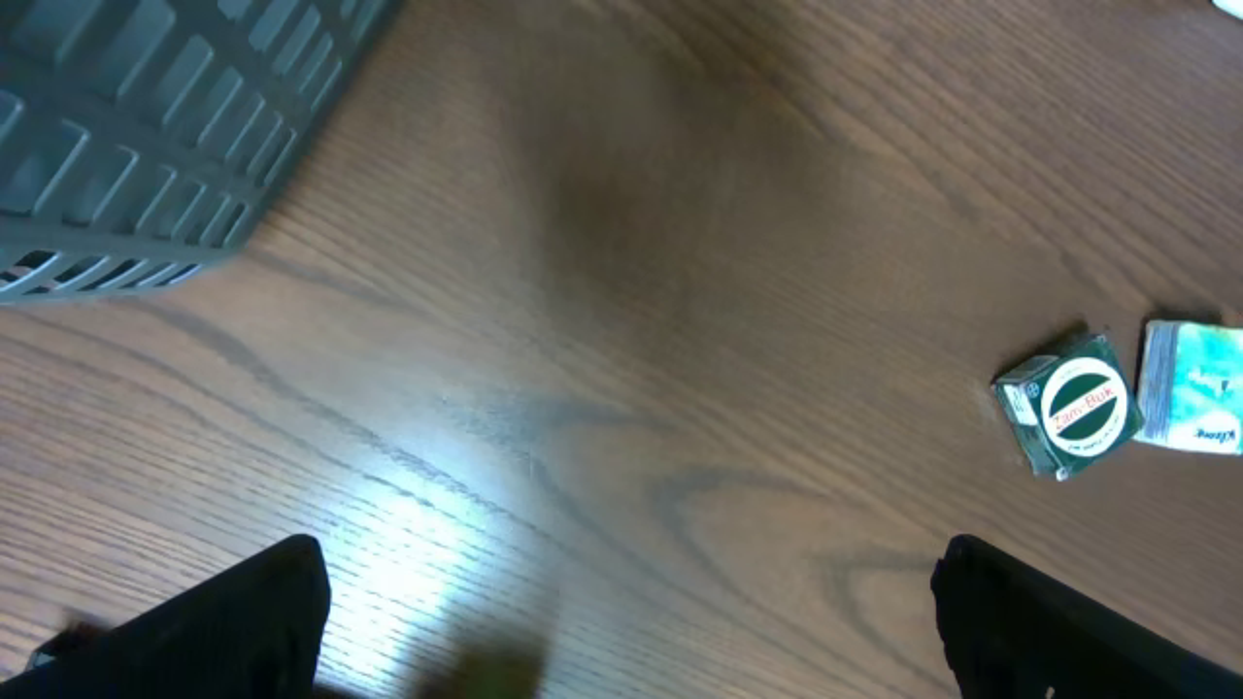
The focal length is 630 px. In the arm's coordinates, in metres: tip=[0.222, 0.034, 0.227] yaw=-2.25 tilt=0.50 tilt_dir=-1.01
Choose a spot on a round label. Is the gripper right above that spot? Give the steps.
Round label: at (1084, 399)
Spot straight below the gripper: (543, 419)
Error right in the picture ≈ 0.301 m
Error up in the picture ≈ 0.013 m
Picture right, in the arm's axes = (cos(yaw), sin(yaw)) = (cos(-2.25), sin(-2.25)) = (-0.628, -0.778)
Picture up, in the arm's axes = (-sin(yaw), cos(yaw)) = (0.778, -0.628)
Move = error right * picture right + error up * picture up = 0.301 * (-0.628, -0.778) + 0.013 * (0.778, -0.628) = (-0.179, -0.242) m
Target = tip + move = (0.222, 0.034) + (-0.179, -0.242) = (0.043, -0.208) m
Distance to move = sqrt((-0.179)^2 + (-0.242)^2) = 0.301 m
Lined up (within 0.02 m)? 0.301 >= 0.02, so no
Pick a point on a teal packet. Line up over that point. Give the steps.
Teal packet: at (1193, 352)
Spot straight below the gripper: (543, 419)
Error right in the picture ≈ 0.370 m
Error up in the picture ≈ 0.039 m
Picture right, in the arm's axes = (cos(yaw), sin(yaw)) = (cos(-2.25), sin(-2.25)) = (-0.628, -0.778)
Picture up, in the arm's axes = (-sin(yaw), cos(yaw)) = (0.778, -0.628)
Move = error right * picture right + error up * picture up = 0.370 * (-0.628, -0.778) + 0.039 * (0.778, -0.628) = (-0.202, -0.312) m
Target = tip + move = (0.222, 0.034) + (-0.202, -0.312) = (0.020, -0.278) m
Distance to move = sqrt((-0.202)^2 + (-0.312)^2) = 0.372 m
Lined up already (within 0.02 m)? 0.372 >= 0.02, so no
